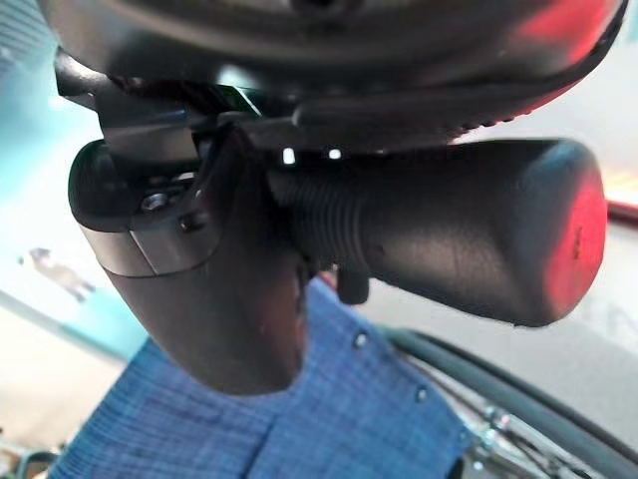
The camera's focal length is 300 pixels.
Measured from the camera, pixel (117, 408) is 11.5 cm away.
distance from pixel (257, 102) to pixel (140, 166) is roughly 2.7 cm
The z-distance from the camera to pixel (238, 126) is 6.6 cm.
